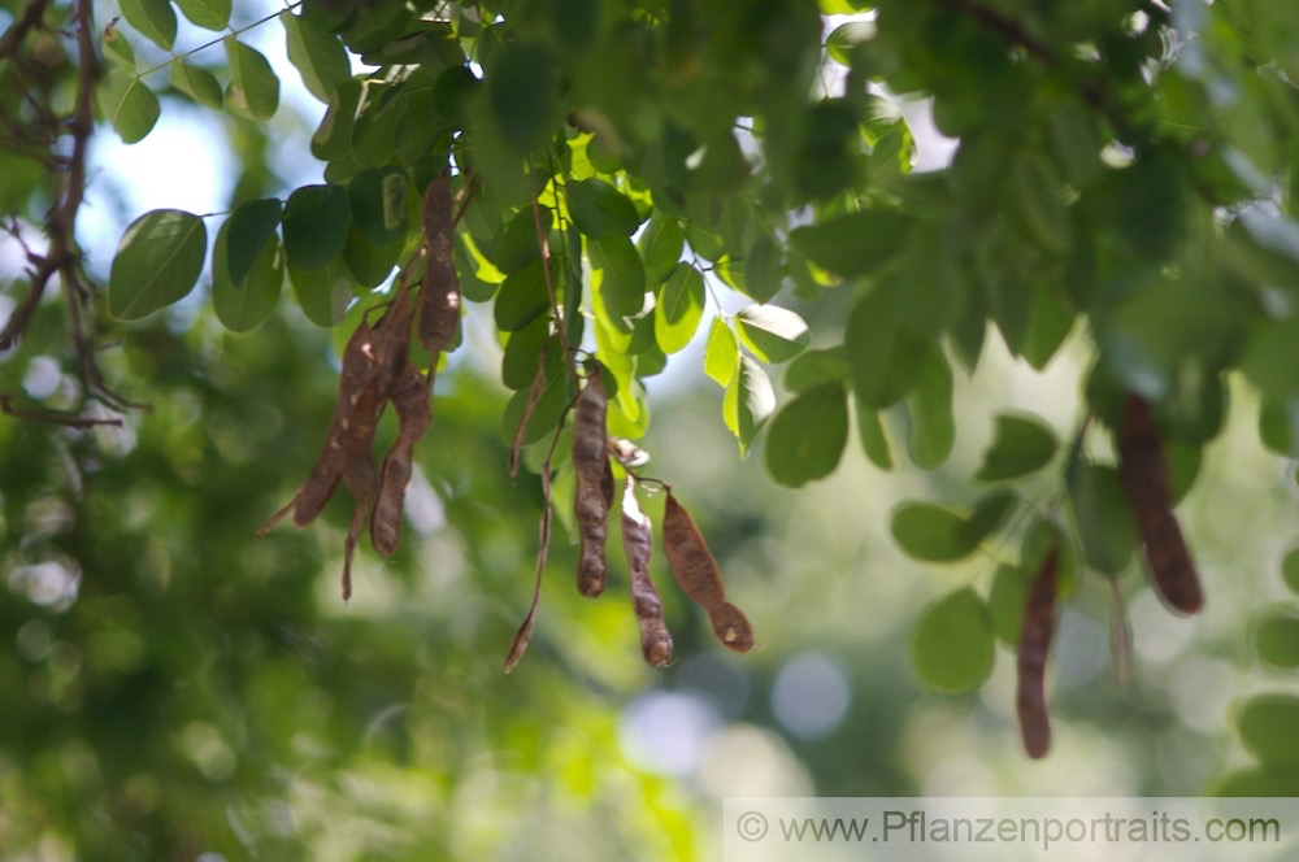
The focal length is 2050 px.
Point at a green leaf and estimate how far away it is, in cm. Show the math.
Position in the image: (854, 242)
Edges: (794, 248), (908, 234)
Span in pixels = sqrt((908 - 794)**2 + (248 - 234)**2) = 115 px
Real span ~ 3.3 cm
Depth = focal length * real span / span in pixels = 2050 * 3.3 / 115 = 58.8 cm
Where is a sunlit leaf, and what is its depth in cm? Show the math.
Position in the image: (156, 262)
Edges: (116, 317), (192, 213)
Span in pixels = sqrt((192 - 116)**2 + (317 - 213)**2) = 129 px
Real span ~ 4.6 cm
Depth = focal length * real span / span in pixels = 2050 * 4.6 / 129 = 73.1 cm
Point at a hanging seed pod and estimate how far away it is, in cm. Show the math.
Position in the image: (591, 483)
Edges: (591, 597), (594, 364)
Span in pixels = sqrt((594 - 591)**2 + (597 - 364)**2) = 233 px
Real span ~ 7.6 cm
Depth = focal length * real span / span in pixels = 2050 * 7.6 / 233 = 66.9 cm
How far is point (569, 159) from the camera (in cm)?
77.2
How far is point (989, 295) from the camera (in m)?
0.568
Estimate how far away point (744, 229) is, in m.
0.709
